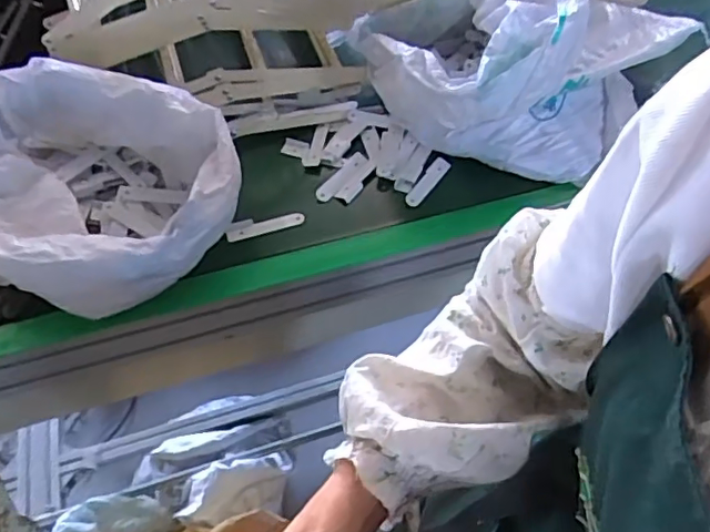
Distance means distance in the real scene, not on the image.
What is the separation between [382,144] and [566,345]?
556 mm

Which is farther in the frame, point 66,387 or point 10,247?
point 66,387

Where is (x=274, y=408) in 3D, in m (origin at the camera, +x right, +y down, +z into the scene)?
(-0.180, 0.322, 1.416)

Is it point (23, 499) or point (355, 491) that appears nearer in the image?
point (355, 491)

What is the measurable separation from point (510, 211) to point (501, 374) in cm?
41.8

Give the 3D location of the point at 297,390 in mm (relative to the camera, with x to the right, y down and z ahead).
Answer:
(-129, 285, 1427)

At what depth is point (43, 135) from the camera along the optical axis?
0.81m

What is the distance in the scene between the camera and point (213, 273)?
0.76 m

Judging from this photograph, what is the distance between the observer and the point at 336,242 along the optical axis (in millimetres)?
777

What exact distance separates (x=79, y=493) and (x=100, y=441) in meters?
0.12

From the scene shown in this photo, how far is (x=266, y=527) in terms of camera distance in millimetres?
1014

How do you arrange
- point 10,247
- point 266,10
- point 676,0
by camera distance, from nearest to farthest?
point 10,247
point 266,10
point 676,0

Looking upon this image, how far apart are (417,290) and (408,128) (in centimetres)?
22.9

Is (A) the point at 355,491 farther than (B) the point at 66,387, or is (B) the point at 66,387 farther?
(B) the point at 66,387

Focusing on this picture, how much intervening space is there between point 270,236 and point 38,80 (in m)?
0.32

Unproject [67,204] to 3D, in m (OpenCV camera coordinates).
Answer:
(-0.316, -0.068, 0.708)

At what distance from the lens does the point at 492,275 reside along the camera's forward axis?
0.41m

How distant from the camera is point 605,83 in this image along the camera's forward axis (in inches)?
32.36

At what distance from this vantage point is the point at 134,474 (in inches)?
54.44

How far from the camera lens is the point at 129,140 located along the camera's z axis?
794 mm

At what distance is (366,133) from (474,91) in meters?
0.22

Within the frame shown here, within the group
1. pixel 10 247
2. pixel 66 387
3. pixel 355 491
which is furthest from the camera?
pixel 66 387

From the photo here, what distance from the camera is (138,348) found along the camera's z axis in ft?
2.52
